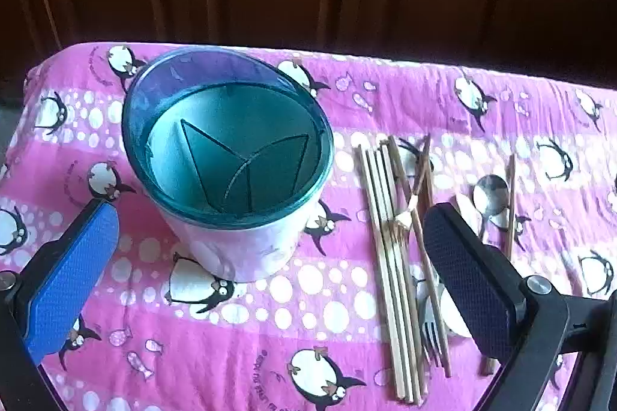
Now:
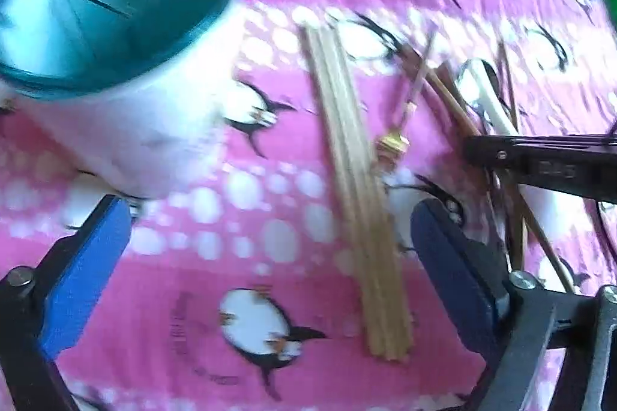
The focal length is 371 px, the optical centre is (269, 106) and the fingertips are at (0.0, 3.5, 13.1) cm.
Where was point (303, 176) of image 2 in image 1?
[354, 270]
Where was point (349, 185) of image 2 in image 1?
[387, 277]
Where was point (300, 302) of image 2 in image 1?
[347, 360]
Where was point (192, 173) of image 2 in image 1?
[276, 266]
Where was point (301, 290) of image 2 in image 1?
[348, 351]
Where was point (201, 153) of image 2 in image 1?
[286, 254]
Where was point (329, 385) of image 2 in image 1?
out of view
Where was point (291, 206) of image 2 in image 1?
[344, 292]
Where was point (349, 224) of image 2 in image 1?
[386, 304]
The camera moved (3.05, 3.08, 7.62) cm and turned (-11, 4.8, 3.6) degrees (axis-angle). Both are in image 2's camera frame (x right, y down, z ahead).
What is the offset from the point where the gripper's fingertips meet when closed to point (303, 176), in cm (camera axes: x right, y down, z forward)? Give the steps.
Same point in image 1: (354, 270)
Lens distortion: too large to triangulate
Depth by eye ≈ 21.7 cm
Right of the camera = (x - centre x) × depth / focal length = (303 - 269) × 21.7 / 371 = 2.0 cm
Down from the camera = (y - centre y) × depth / focal length = (176 - 106) × 21.7 / 371 = 4.1 cm
Offset = (right, down, depth) - fingertips = (2.0, 4.1, 21.7) - (0.0, 3.5, 13.1) = (2.0, 0.6, 8.6) cm
Between the fingers? no
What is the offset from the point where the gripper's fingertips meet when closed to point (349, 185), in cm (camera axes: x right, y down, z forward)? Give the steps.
Same point in image 1: (387, 277)
Lens distortion: too large to triangulate
Depth by eye ≈ 21.3 cm
Right of the camera ≈ 4.7 cm
Down from the camera ≈ 4.7 cm
Offset = (right, down, depth) - fingertips = (4.7, 4.7, 21.3) - (0.0, 3.5, 13.1) = (4.7, 1.2, 8.2) cm
Between the fingers? no
